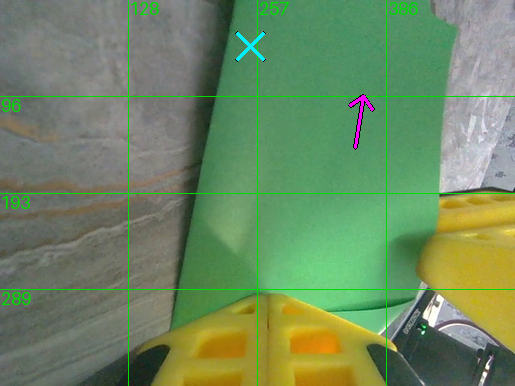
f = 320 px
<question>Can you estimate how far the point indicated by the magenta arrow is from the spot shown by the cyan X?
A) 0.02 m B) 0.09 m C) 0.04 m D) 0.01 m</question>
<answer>C</answer>
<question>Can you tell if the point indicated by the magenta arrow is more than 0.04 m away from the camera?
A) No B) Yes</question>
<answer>B</answer>
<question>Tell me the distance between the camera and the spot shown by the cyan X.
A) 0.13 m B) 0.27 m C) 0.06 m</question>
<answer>C</answer>
